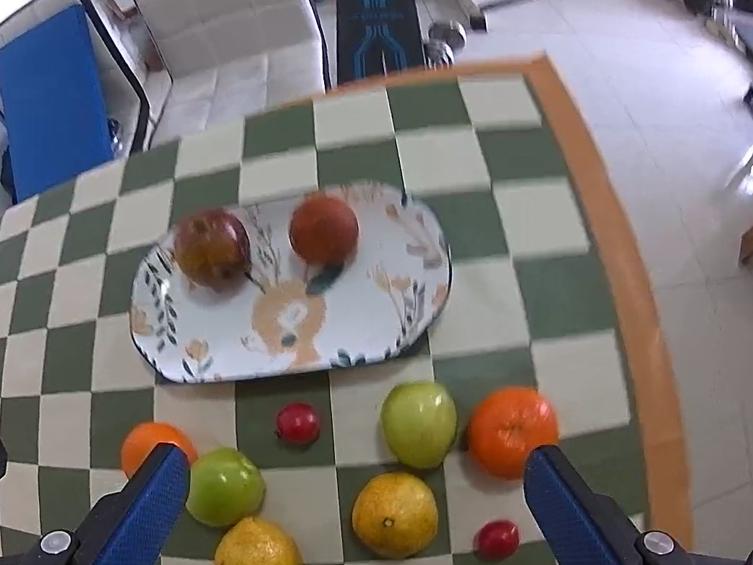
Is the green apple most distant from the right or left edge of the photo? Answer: right
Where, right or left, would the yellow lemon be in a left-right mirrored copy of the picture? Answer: right
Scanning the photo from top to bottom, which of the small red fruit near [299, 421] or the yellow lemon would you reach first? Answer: the small red fruit
